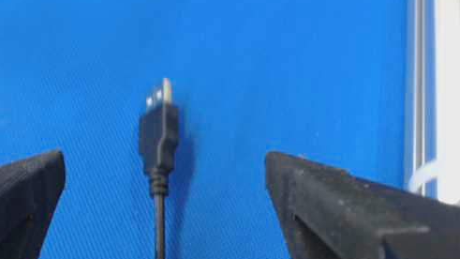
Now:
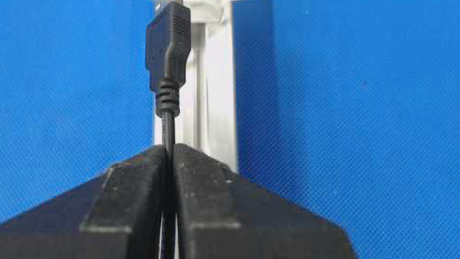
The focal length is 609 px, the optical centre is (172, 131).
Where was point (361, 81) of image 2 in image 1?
out of view
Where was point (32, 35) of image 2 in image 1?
[255, 222]
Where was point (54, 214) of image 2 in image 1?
on the gripper
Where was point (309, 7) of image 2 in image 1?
out of view
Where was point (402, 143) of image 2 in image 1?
out of view
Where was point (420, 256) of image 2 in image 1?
out of view
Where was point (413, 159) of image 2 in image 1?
out of view
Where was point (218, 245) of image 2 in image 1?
on the gripper
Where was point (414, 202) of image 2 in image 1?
out of view
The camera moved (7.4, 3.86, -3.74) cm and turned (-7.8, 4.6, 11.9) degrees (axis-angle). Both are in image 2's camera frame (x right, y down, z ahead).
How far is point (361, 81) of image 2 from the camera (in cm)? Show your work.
In image 1: out of view, so can't triangulate
Depth: about 25.2 cm
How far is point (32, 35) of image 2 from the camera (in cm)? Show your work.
In image 1: (255, 222)
Lens distortion: small
With the camera's turn undone = (255, 222) rotated by (7.8, -4.6, -11.9) degrees = (214, 125)
Parallax in x = 214 - 32 = 182 px
Pixels from centre = 214 - 172 = 42 px
Depth = (focal length * move right - pixels from centre * move ahead) / parallax = (609 * 7.4 - 42 * (-3.74)) / 182 = (4506.6 - (-157.08)) / 182 = 4663.68 / 182 = 25.6 cm
